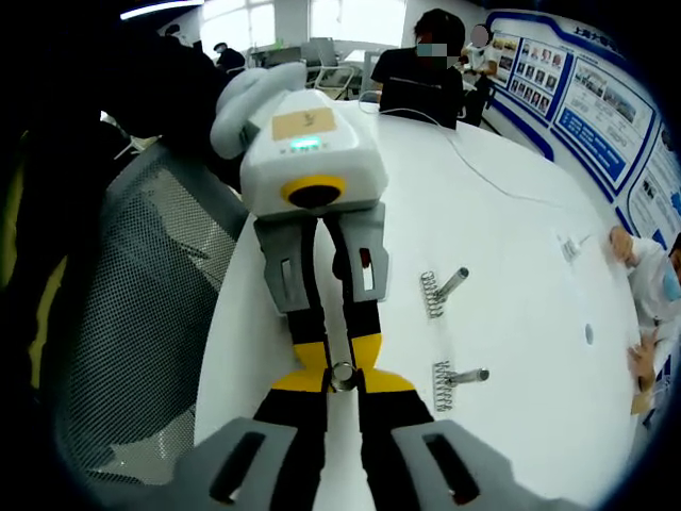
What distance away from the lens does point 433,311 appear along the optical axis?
22.8 cm

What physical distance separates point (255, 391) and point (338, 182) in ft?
0.644

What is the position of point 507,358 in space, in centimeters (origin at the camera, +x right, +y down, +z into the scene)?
(19.3, 11.3, 19.7)

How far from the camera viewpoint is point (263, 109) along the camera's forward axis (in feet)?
0.262

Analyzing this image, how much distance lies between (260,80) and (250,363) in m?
0.224

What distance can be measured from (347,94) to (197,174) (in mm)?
2059

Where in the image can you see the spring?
(343, 374)

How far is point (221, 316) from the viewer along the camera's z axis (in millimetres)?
213

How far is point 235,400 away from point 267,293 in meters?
0.120

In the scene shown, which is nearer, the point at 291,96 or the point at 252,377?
the point at 291,96

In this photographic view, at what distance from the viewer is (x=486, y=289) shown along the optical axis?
245mm

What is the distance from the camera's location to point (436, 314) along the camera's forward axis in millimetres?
224

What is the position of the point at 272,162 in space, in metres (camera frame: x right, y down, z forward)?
(-0.027, -0.037, 0.075)

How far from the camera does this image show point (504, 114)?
2098 mm

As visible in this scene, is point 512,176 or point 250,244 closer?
point 250,244

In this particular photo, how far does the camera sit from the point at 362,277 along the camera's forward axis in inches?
5.45

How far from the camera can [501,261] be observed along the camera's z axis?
269 mm

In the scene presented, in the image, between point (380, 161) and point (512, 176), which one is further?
point (512, 176)
